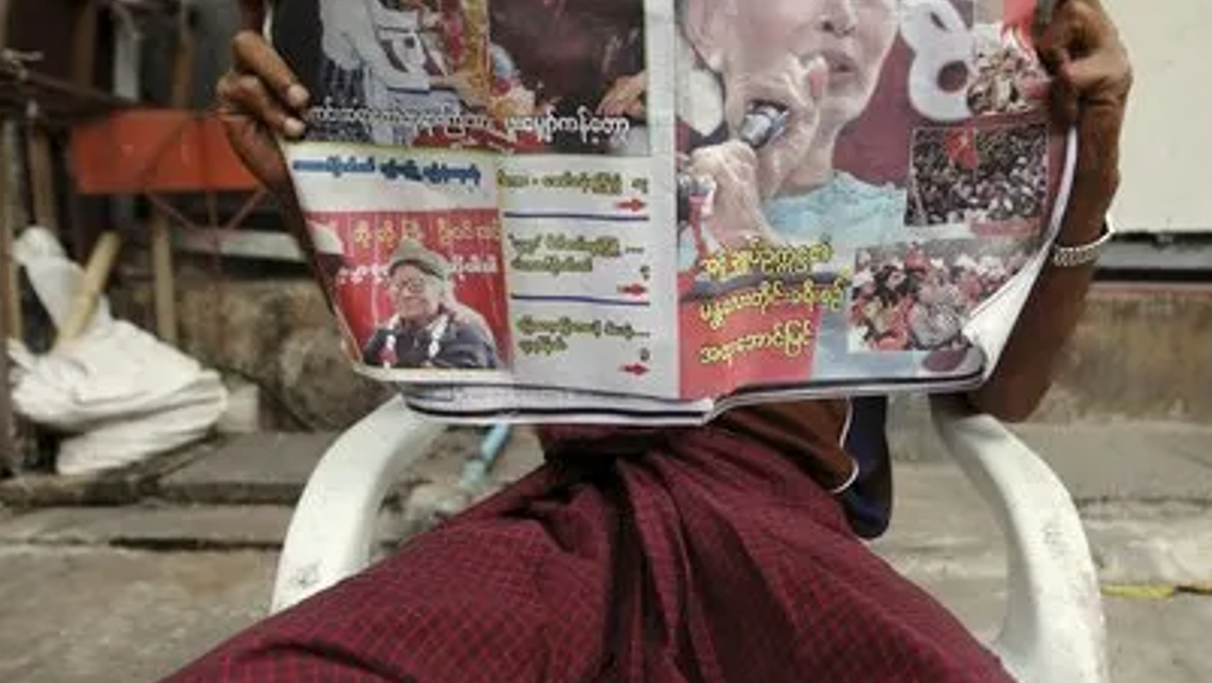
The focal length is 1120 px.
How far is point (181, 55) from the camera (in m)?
3.717
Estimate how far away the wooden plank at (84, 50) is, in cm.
343.9
